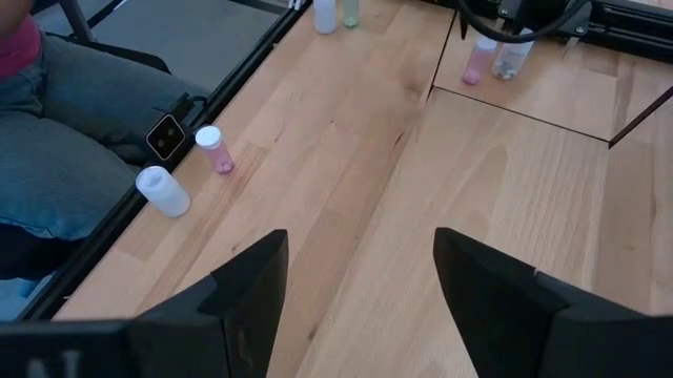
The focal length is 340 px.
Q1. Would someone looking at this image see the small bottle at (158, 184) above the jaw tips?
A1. Yes.

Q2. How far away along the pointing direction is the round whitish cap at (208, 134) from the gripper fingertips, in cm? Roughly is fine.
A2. 26 cm ahead.

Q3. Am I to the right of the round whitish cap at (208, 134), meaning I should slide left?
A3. yes

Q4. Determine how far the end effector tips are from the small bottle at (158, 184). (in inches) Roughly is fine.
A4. I estimate 12 in.

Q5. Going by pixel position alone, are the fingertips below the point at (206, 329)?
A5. No.

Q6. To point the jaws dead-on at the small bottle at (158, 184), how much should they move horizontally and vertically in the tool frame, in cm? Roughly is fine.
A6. Move the gripper 19 cm left and 6 cm down.

